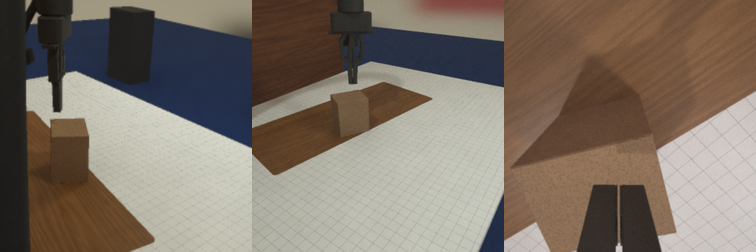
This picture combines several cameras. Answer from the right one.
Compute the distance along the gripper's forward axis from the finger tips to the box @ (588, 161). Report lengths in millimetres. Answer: Approx. 24 mm
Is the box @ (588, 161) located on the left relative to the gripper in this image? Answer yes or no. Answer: Yes
